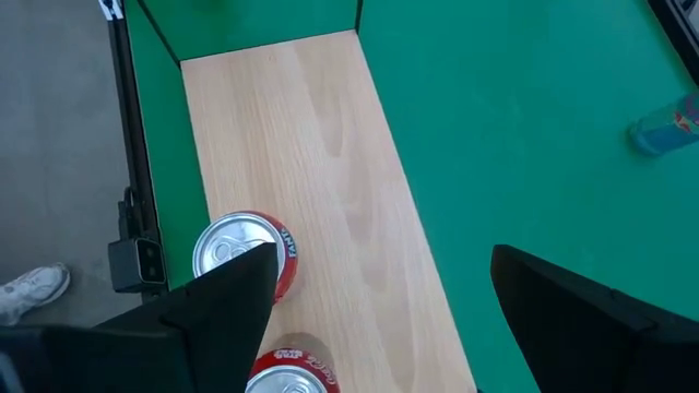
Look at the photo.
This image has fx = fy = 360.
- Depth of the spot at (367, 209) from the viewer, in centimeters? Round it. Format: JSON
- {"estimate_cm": 35}
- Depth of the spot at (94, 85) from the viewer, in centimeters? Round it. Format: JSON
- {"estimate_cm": 123}
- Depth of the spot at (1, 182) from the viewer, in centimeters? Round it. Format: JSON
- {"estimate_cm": 112}
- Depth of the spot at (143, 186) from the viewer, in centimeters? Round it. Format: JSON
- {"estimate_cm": 38}
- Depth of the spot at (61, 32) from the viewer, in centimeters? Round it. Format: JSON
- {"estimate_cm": 128}
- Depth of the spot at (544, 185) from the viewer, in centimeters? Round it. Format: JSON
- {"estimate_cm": 43}
